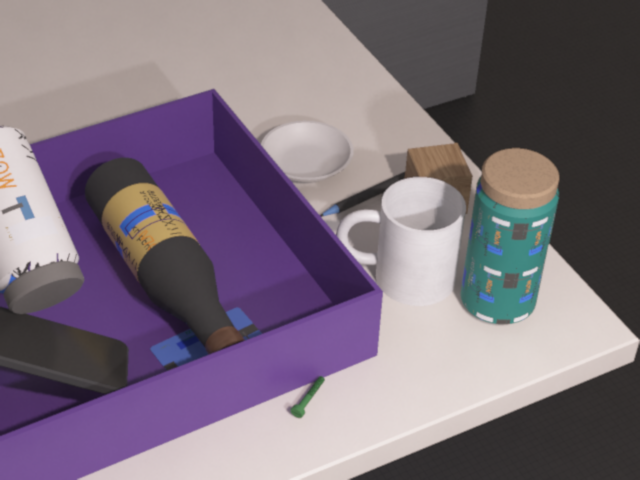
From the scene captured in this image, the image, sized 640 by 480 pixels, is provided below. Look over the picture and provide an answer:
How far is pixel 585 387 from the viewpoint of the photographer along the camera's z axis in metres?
2.081

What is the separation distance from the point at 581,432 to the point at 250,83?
0.962 meters

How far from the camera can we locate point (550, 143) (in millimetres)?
2544

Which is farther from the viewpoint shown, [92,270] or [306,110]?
[306,110]

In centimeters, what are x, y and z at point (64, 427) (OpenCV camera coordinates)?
(-18.2, 13.3, 90.9)

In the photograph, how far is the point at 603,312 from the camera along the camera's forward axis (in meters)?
1.096

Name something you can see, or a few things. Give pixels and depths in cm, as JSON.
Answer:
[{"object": "bolt", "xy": [304, 402], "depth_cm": 100.3}]

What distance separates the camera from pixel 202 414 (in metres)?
0.982

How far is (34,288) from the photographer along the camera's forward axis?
95.8cm

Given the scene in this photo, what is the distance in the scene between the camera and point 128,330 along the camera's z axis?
1.061m

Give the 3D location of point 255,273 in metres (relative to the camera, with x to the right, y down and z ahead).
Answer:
(-0.056, 0.029, 1.114)

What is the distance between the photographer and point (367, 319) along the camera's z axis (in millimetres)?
1014

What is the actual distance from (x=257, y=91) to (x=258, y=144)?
0.195 meters

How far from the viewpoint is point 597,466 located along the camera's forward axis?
1.965 metres

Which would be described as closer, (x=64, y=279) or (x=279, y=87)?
(x=64, y=279)

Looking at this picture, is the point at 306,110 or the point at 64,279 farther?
the point at 306,110

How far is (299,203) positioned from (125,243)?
15.0cm

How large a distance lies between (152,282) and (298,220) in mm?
140
